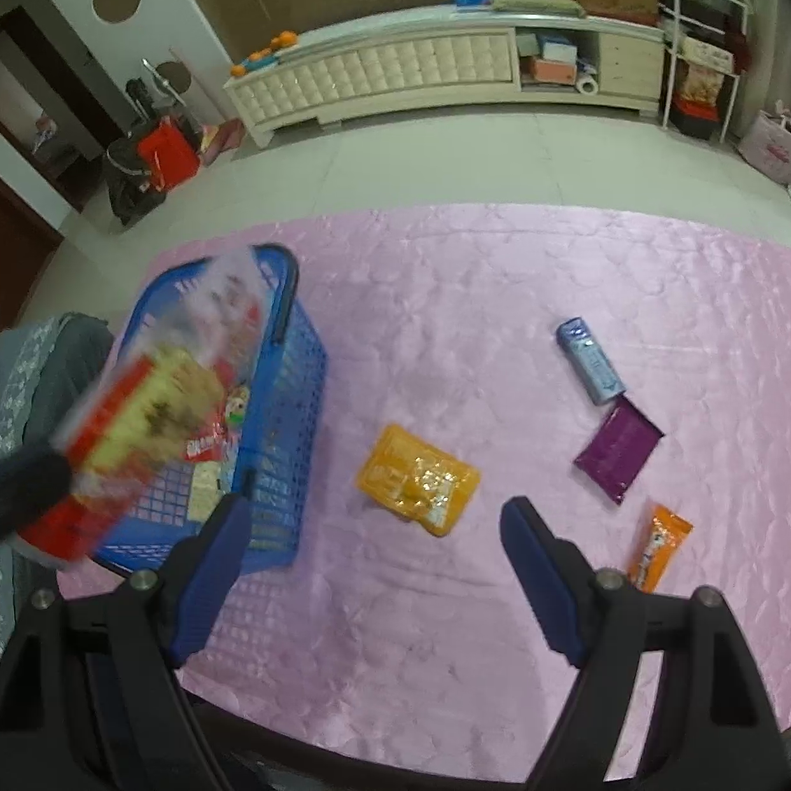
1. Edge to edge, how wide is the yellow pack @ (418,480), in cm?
6.0 cm.
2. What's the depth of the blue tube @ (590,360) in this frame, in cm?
26.9 cm.
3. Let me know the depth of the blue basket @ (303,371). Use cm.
28.9 cm.
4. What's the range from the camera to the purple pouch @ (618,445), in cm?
24.9 cm.
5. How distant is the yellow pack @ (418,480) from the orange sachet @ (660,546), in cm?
19.2 cm.
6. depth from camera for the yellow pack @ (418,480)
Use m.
0.287 m.
